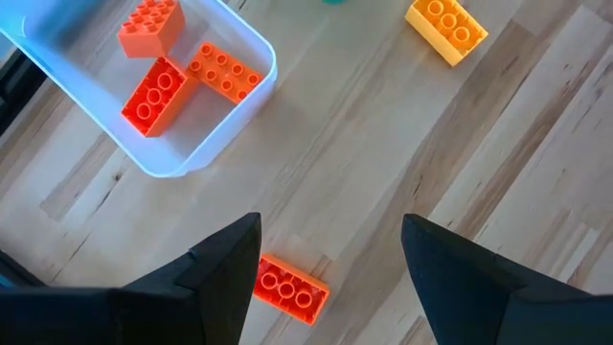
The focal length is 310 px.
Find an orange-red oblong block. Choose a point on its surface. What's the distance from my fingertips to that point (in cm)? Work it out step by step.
Where the fingertips would meet: at (337, 229), depth ≈ 11.0 cm
Orange-red oblong block: at (290, 288), depth ≈ 25.8 cm
Ahead = object depth − fingertip depth = 25.8 − 11.0 = 14.8 cm
Right of the fingertips ≈ -2.5 cm
Down from the fingertips ≈ 7.5 cm
Straight-line distance = √(ahead² + right² + down²) = √(14.8² + (-2.5)² + 7.5²) = 16.8 cm
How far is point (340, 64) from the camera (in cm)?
28.5
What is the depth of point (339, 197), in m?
0.279
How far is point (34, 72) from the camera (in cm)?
27.9
